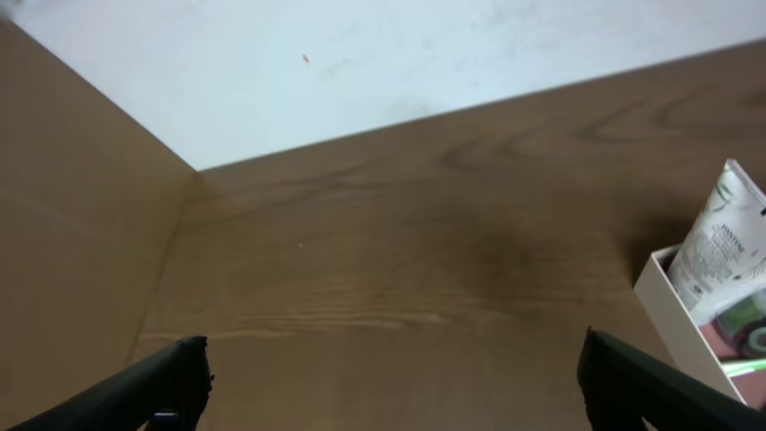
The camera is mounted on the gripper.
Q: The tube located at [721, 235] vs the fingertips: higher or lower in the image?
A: higher
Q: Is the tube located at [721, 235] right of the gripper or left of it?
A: right
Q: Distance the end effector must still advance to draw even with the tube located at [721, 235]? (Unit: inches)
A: 6.5 inches
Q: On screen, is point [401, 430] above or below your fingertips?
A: below
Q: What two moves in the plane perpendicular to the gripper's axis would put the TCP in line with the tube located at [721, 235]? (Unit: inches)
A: right by 9.2 inches, down by 2.3 inches
